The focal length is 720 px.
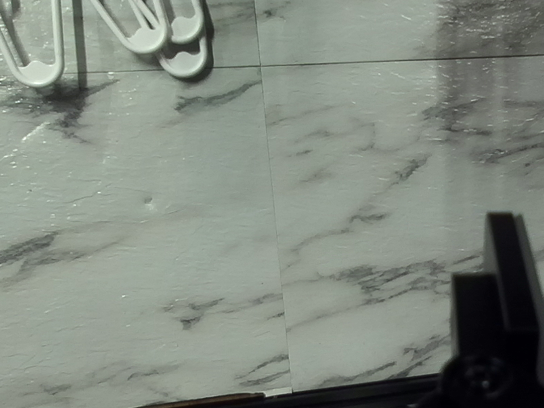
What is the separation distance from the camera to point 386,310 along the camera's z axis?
62.6 centimetres

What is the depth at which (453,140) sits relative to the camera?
617mm

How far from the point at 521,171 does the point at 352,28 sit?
0.194 m

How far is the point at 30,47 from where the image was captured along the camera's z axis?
1.987ft

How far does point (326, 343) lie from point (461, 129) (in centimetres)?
22.2

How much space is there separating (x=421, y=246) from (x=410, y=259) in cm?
1.5

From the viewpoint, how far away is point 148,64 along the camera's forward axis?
609mm

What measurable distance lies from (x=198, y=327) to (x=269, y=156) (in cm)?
15.5

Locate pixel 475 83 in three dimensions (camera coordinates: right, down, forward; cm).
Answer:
(17.7, -10.6, 61.4)

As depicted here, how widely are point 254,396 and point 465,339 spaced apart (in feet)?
1.764

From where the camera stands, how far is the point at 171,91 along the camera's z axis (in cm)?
61.0

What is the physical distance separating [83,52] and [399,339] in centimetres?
34.8

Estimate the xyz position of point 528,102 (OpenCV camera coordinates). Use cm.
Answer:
(22.7, -9.2, 61.6)

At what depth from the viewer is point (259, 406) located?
627 mm

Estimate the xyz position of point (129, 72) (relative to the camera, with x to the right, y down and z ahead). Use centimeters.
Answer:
(-10.8, -10.3, 60.8)

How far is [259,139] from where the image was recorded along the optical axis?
24.18 inches

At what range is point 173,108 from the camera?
0.611 metres

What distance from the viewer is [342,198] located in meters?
0.619
